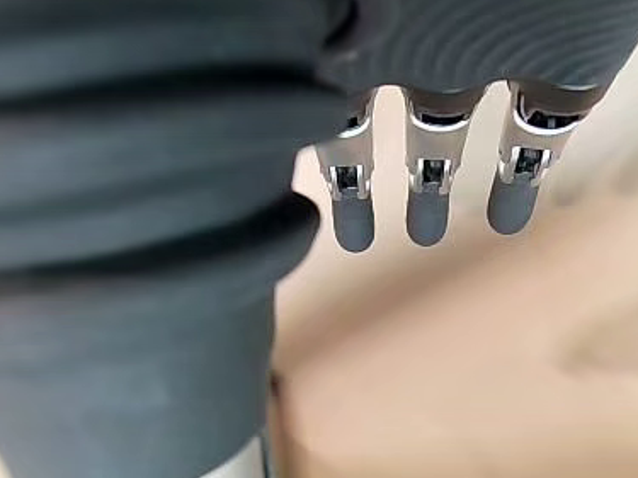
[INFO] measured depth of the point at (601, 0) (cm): 7
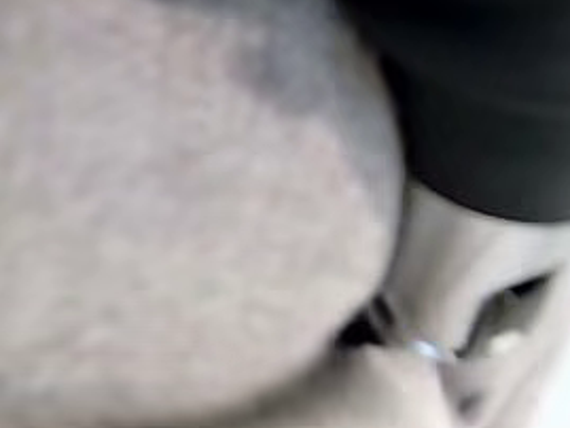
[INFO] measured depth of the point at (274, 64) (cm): 7
